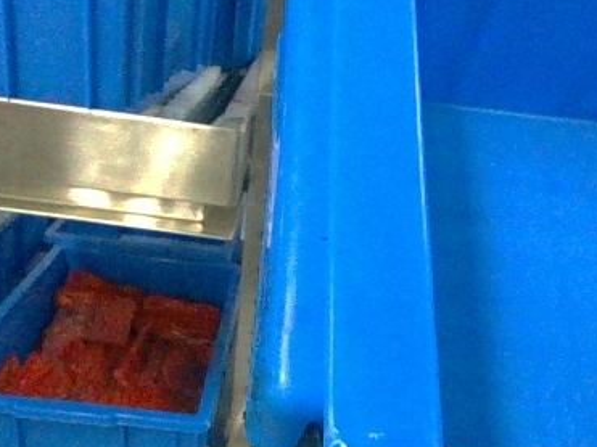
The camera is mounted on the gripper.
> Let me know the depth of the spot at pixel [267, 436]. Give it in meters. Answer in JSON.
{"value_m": 0.087}
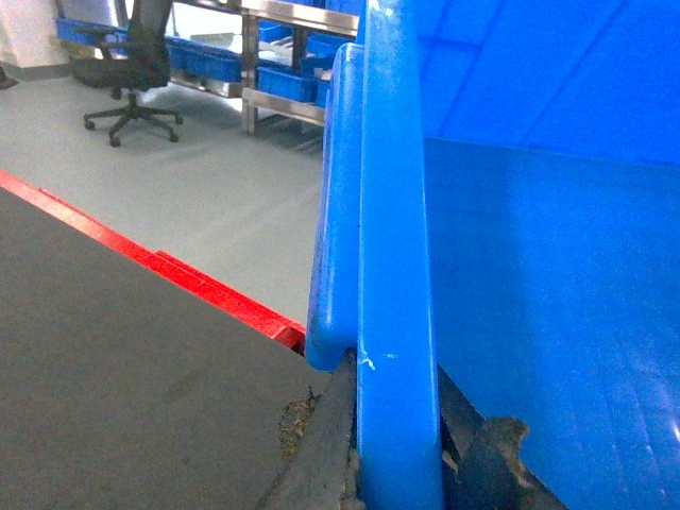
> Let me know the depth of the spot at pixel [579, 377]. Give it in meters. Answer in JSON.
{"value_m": 0.250}
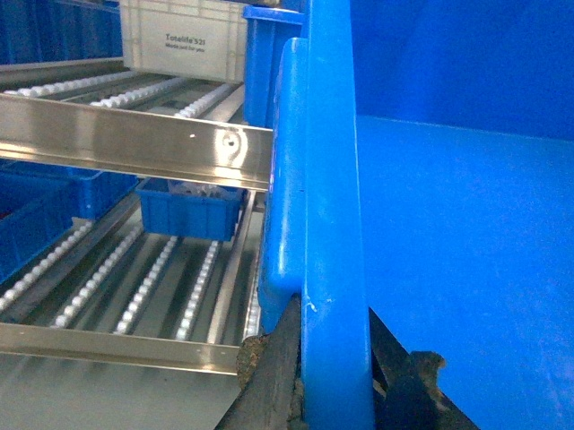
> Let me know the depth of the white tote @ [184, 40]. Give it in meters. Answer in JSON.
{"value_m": 1.195}
